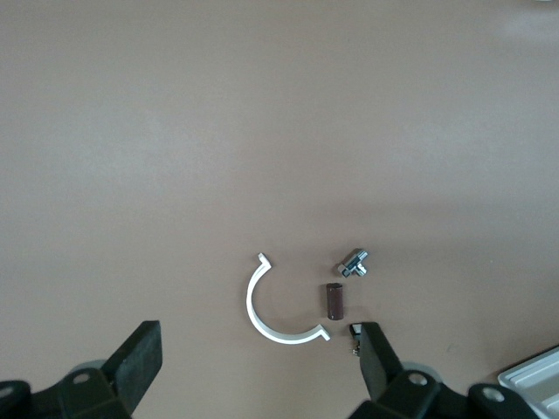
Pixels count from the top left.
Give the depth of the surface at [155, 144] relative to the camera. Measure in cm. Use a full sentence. The surface at [155, 144] has a depth from the camera of 58.5 centimetres.
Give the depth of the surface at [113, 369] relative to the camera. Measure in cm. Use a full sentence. The surface at [113, 369] has a depth from the camera of 11.6 centimetres.
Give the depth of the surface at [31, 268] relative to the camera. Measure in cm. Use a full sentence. The surface at [31, 268] has a depth from the camera of 59.5 centimetres.
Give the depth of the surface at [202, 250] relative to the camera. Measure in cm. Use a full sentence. The surface at [202, 250] has a depth from the camera of 60.8 centimetres.
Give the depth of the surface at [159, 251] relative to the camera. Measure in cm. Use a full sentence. The surface at [159, 251] has a depth from the camera of 60.5 centimetres.
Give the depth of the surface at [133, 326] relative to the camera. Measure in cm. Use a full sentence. The surface at [133, 326] has a depth from the camera of 61.6 centimetres.
